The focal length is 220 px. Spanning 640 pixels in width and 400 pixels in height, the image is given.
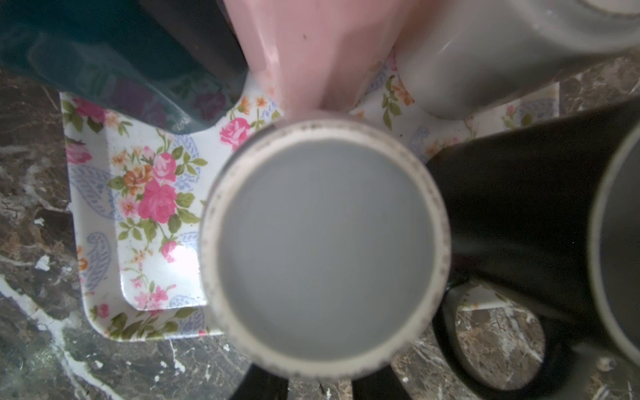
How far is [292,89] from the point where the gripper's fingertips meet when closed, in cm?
9.8

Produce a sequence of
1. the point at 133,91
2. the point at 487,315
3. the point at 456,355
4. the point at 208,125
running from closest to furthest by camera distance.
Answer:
the point at 133,91
the point at 456,355
the point at 208,125
the point at 487,315

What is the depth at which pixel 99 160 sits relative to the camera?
0.136 m

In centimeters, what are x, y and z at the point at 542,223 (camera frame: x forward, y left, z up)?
(6.9, -6.9, -0.8)

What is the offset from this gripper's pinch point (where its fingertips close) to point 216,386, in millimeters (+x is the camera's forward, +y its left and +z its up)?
(61, 71, -73)

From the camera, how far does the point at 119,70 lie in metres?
0.077

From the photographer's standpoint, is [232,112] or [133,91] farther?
[232,112]

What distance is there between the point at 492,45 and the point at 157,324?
21.8 centimetres

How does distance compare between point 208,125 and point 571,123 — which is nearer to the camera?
point 571,123

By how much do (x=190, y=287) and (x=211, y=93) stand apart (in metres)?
0.115

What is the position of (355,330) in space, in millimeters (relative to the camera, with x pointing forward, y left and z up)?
(49, -8, -27)

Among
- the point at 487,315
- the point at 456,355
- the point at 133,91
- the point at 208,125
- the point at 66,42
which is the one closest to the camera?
the point at 66,42

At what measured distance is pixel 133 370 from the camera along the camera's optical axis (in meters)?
0.152

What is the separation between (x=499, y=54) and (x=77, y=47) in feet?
0.471

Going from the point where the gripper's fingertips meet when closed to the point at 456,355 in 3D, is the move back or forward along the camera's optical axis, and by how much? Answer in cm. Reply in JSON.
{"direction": "forward", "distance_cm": 1.9}

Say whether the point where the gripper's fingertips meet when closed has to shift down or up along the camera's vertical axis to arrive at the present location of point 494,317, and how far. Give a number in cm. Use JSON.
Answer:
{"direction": "down", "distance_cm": 3.3}

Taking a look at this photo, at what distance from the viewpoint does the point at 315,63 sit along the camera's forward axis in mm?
81

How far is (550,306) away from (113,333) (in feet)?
0.693

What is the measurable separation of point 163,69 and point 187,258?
0.346 feet

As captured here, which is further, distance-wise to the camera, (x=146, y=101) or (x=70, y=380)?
(x=70, y=380)

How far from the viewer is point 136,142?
14.0 centimetres

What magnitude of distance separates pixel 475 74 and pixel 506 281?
0.085 metres

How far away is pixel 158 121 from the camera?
0.115m

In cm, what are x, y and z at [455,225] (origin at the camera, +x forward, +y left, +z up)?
(11.0, -6.7, -1.3)

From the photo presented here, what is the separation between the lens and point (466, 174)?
4.30 inches

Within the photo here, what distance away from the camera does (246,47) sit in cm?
9.2

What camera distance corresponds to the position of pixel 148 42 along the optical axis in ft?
0.248
